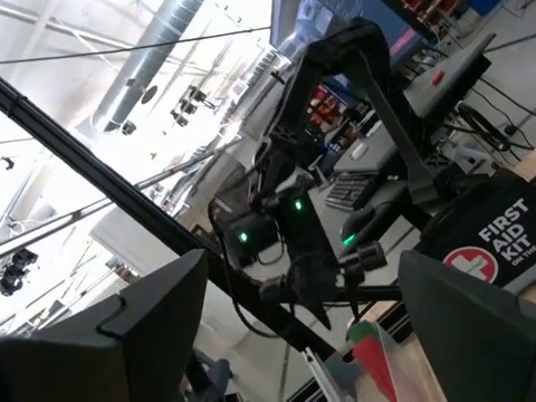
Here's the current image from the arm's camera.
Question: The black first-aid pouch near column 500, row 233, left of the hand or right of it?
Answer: Right

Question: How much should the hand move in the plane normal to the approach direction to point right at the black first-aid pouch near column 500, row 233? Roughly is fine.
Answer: Right by 277 millimeters / down by 137 millimeters

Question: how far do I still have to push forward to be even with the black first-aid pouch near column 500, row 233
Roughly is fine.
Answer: 307 millimeters

